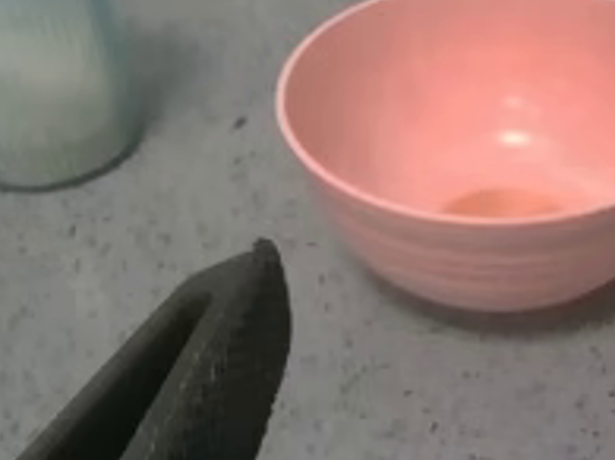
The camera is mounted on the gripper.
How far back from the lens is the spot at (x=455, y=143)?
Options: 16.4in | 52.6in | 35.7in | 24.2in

16.4in

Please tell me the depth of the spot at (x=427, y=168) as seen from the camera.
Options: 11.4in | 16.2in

16.2in

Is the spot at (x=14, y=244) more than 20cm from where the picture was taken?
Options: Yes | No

Yes

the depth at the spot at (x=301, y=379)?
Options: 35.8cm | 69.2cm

35.8cm

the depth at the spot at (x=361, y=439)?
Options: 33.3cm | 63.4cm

33.3cm

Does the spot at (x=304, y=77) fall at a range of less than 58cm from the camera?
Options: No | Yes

Yes

